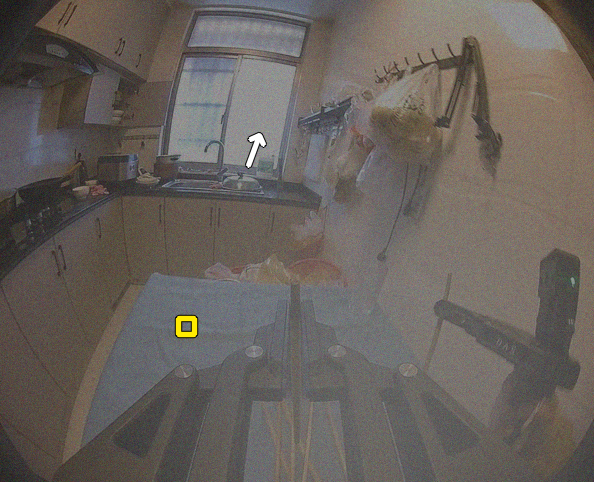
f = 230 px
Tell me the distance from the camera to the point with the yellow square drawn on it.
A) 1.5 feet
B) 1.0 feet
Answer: A)
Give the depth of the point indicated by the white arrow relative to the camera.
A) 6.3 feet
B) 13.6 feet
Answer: A)
